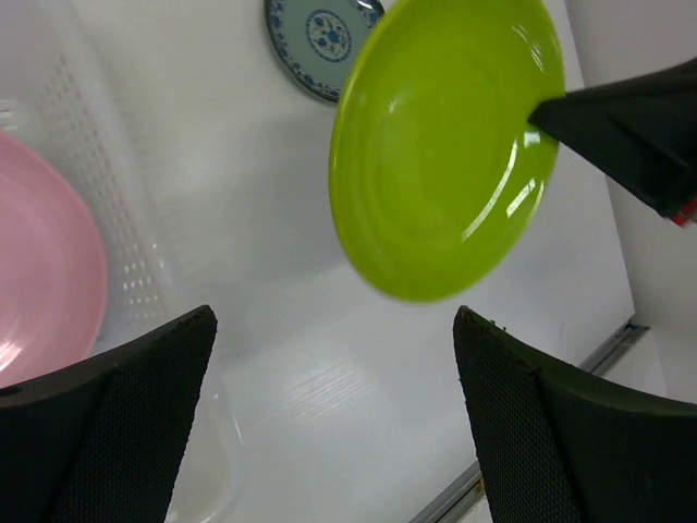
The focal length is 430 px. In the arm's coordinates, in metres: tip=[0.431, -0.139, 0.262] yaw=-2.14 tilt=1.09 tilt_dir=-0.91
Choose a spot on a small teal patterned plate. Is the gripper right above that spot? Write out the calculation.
Small teal patterned plate: at (318, 35)
Where the gripper would land: (184, 310)
Gap right in the image ≈ 0.113 m
Gap up in the image ≈ 0.279 m
Image right, in the arm's axes = (cos(yaw), sin(yaw)) = (cos(-2.14), sin(-2.14)) = (-0.539, -0.842)
Image up, in the arm's axes = (-sin(yaw), cos(yaw)) = (0.842, -0.539)
Move = gap right * image right + gap up * image up = 0.113 * (-0.539, -0.842) + 0.279 * (0.842, -0.539) = (0.174, -0.246) m
Target = tip + move = (0.431, -0.139) + (0.174, -0.246) = (0.605, -0.385) m
Length of the move = sqrt(0.174^2 + (-0.246)^2) = 0.301 m
Lined up (within 0.02 m)? 0.301 >= 0.02, so no
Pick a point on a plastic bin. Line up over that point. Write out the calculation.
Plastic bin: at (57, 104)
Where the gripper would land: (184, 310)
Gap right in the image ≈ -0.096 m
Gap up in the image ≈ 0.125 m
Image right, in the arm's axes = (cos(yaw), sin(yaw)) = (cos(-2.14), sin(-2.14)) = (-0.539, -0.842)
Image up, in the arm's axes = (-sin(yaw), cos(yaw)) = (0.842, -0.539)
Move = gap right * image right + gap up * image up = -0.096 * (-0.539, -0.842) + 0.125 * (0.842, -0.539) = (0.157, 0.013) m
Target = tip + move = (0.431, -0.139) + (0.157, 0.013) = (0.588, -0.126) m
Length of the move = sqrt(0.157^2 + 0.013^2) = 0.158 m
Lined up before moving (within 0.02 m)? 0.158 >= 0.02, so no
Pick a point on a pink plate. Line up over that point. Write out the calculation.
Pink plate: at (54, 275)
Where the gripper would land: (184, 310)
Gap right in the image ≈ -0.090 m
Gap up in the image ≈ 0.022 m
Image right, in the arm's axes = (cos(yaw), sin(yaw)) = (cos(-2.14), sin(-2.14)) = (-0.539, -0.842)
Image up, in the arm's axes = (-sin(yaw), cos(yaw)) = (0.842, -0.539)
Move = gap right * image right + gap up * image up = -0.090 * (-0.539, -0.842) + 0.022 * (0.842, -0.539) = (0.067, 0.064) m
Target = tip + move = (0.431, -0.139) + (0.067, 0.064) = (0.498, -0.075) m
Length of the move = sqrt(0.067^2 + 0.064^2) = 0.093 m
Lined up before moving (within 0.02 m)? 0.093 >= 0.02, so no
